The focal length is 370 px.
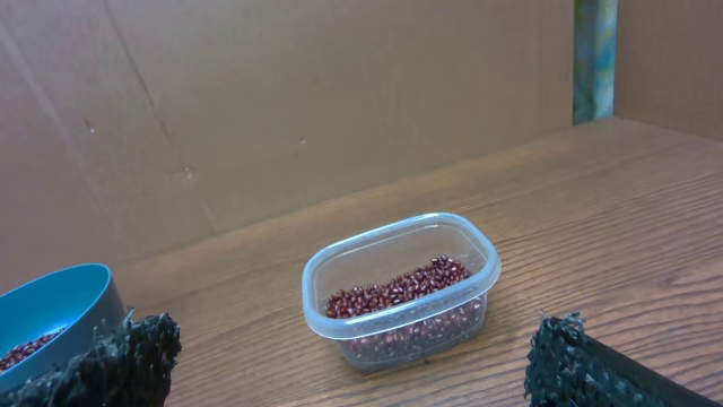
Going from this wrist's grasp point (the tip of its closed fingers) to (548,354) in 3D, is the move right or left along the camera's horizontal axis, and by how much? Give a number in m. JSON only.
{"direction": "right", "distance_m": 0.046}

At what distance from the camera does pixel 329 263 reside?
1.142ft

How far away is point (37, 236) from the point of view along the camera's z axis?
589 mm

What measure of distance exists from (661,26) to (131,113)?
78.6cm

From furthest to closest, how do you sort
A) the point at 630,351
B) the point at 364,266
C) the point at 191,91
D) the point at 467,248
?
the point at 191,91, the point at 364,266, the point at 467,248, the point at 630,351

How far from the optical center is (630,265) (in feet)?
1.105

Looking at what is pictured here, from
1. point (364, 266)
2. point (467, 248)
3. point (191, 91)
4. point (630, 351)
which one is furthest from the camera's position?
point (191, 91)

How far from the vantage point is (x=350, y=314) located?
0.325 meters

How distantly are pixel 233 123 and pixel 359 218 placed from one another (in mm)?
247

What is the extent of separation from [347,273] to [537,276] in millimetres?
185

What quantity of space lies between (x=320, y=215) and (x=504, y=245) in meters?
0.297

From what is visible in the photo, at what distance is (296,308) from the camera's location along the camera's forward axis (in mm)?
405

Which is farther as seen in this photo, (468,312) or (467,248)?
(467,248)

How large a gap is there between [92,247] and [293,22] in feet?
1.621

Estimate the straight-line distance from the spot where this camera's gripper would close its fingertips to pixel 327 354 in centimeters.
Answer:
26.4

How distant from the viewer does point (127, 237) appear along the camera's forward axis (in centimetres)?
61.4

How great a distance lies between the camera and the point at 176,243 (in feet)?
2.071

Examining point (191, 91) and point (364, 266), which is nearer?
point (364, 266)

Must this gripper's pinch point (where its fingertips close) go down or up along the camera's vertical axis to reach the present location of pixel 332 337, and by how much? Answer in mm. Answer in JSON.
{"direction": "down", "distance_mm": 63}

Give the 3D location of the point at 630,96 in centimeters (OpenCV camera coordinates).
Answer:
(45.9, -17.7, 61.1)

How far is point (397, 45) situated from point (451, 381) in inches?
18.63

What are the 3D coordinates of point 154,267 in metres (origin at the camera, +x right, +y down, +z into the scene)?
(-0.328, 0.105, 0.585)

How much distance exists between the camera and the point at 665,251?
1.115 feet

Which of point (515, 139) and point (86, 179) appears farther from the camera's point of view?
point (515, 139)

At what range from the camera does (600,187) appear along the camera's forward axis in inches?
18.32

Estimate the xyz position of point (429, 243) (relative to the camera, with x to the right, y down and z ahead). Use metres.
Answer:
(0.071, 0.042, 0.366)

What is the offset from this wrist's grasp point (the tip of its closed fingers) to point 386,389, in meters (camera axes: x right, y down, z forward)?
(0.023, 0.113, 0.193)
